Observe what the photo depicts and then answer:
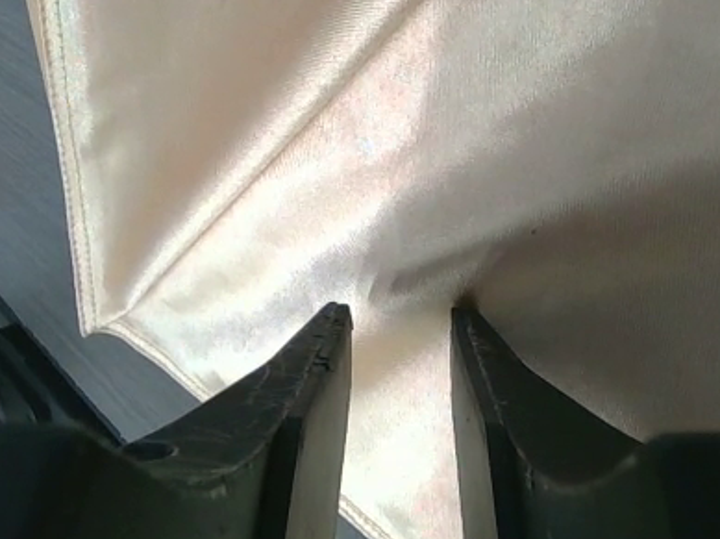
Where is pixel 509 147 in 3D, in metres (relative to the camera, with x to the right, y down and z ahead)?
(0.027, -0.022, 0.127)

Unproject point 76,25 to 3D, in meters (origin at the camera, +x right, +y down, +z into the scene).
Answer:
(-0.086, -0.075, 0.224)

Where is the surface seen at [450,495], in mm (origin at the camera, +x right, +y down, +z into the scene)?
(23, 56, 179)

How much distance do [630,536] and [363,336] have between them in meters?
0.142

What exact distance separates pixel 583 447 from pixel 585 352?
2.31 inches

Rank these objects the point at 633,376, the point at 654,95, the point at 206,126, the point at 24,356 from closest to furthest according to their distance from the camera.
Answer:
1. the point at 654,95
2. the point at 633,376
3. the point at 206,126
4. the point at 24,356

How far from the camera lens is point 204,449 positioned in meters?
0.078

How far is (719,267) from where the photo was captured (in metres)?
0.107

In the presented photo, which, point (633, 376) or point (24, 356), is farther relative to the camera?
point (24, 356)

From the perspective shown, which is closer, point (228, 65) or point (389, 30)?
point (389, 30)

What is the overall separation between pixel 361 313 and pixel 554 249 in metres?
0.062

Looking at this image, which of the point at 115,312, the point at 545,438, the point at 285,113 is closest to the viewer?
the point at 545,438

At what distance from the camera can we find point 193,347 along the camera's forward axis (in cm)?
25.4

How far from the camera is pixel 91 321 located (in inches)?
11.86

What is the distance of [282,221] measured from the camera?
0.188 meters

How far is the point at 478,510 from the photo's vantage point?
93 mm

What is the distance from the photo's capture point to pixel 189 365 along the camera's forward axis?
0.260 m

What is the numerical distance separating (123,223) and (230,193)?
71mm

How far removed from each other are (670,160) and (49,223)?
0.293 metres

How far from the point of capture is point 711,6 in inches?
3.68

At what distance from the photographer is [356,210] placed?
0.164 m

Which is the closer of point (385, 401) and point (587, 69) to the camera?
point (587, 69)

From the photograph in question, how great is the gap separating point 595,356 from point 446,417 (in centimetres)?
4.8
